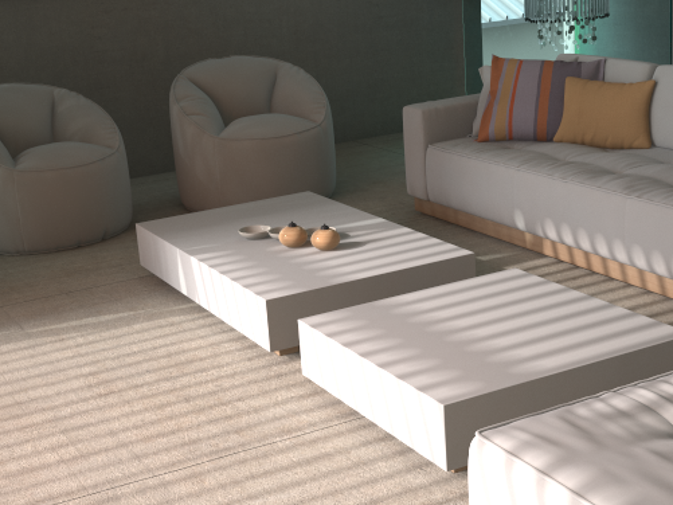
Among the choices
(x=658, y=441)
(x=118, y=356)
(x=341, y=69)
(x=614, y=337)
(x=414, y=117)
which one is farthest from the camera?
(x=341, y=69)

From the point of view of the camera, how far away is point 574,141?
5700mm

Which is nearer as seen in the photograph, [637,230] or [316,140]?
[637,230]

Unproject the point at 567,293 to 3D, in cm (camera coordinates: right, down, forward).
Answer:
(79, 14, 408)

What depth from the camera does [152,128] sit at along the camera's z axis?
25.2 ft

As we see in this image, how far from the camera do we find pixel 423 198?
613cm

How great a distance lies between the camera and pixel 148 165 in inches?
304

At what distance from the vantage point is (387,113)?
8481 mm

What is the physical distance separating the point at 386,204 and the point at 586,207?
5.70 ft

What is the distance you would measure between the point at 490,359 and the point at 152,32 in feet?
15.2

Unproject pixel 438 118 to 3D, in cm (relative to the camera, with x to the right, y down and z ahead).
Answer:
(52, -68, 604)

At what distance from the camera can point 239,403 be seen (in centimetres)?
398

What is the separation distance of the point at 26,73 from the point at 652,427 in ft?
17.8

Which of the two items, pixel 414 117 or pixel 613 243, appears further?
pixel 414 117

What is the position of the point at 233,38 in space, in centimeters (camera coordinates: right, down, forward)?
(-68, -141, 780)

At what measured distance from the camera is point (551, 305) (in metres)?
3.97

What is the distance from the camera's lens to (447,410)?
325cm

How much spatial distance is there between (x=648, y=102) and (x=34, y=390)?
3.11 metres

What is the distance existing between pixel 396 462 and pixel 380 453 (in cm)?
8

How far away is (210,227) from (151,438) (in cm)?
169

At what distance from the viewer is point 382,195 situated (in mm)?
6729

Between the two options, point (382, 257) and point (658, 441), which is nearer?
point (658, 441)

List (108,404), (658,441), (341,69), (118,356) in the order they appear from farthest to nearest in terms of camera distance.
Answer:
1. (341,69)
2. (118,356)
3. (108,404)
4. (658,441)
